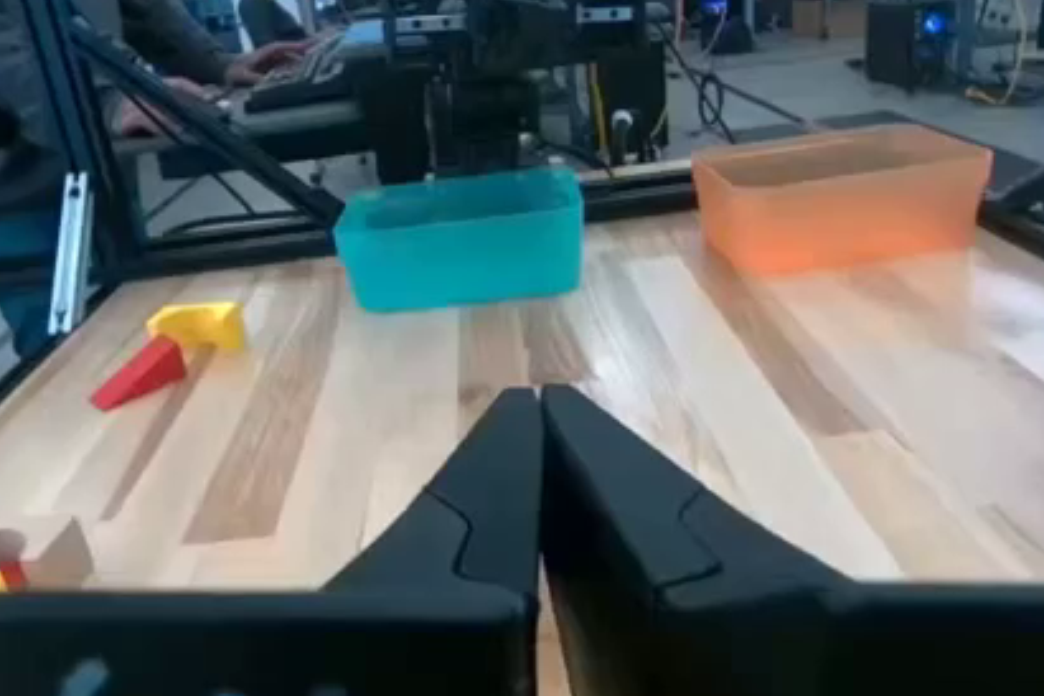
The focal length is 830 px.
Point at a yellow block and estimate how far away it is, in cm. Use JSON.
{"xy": [207, 323], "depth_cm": 59.5}
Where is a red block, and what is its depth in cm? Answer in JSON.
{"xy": [156, 367], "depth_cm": 55.8}
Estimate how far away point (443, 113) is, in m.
0.710
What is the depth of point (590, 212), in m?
0.761
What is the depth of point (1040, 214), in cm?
59.4
